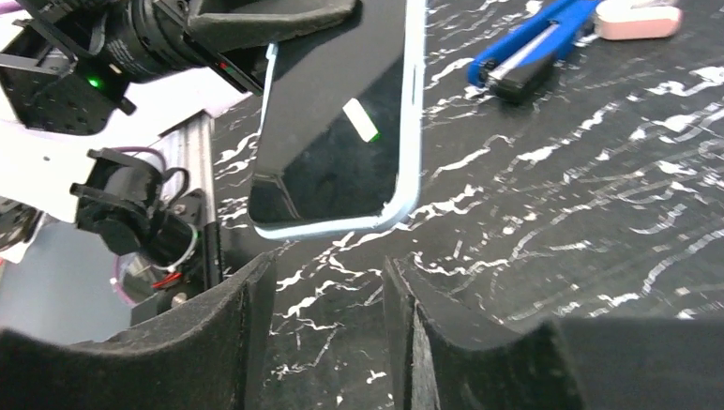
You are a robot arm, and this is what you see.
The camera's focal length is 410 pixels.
[request] which is nearer, point (557, 286) or the phone located at (335, 115)
a: point (557, 286) b: the phone located at (335, 115)
[reply] b: the phone located at (335, 115)
